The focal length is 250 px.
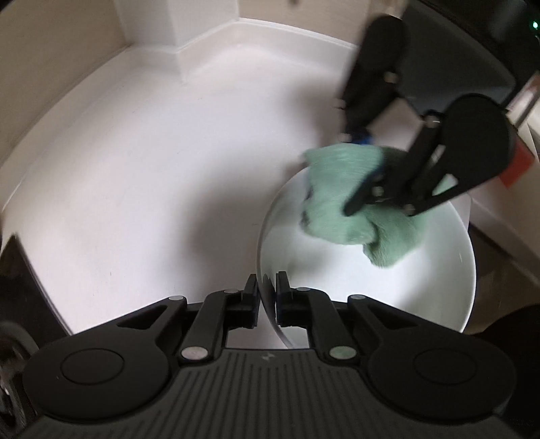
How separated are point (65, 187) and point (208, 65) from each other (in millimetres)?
430

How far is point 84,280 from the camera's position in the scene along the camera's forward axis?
299mm

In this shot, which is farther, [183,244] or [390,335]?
[183,244]

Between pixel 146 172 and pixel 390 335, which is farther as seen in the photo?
pixel 146 172

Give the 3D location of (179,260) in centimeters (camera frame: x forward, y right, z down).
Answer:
(32.5, -12.5, 5.3)

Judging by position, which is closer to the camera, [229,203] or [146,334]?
[146,334]

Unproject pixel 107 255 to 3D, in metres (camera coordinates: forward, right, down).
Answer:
(0.322, -0.249, 0.051)

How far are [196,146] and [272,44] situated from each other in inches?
13.83

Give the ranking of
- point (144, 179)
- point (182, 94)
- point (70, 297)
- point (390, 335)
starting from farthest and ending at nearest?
point (182, 94), point (144, 179), point (70, 297), point (390, 335)

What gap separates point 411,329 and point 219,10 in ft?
2.17

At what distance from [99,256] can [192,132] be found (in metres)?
0.27

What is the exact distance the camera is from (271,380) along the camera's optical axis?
0.05 m

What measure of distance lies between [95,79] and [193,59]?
24.5cm

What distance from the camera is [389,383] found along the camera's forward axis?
0.04m

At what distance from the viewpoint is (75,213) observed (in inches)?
13.69

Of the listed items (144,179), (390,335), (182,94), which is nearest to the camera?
(390,335)

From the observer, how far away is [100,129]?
438 millimetres

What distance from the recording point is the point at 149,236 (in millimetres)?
339

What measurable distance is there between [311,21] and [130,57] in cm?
43.5

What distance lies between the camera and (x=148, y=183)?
14.87 inches

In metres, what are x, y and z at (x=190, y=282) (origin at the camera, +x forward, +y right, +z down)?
(0.311, -0.107, 0.079)

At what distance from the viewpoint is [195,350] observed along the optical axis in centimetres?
6.0

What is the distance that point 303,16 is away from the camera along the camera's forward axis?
411 millimetres
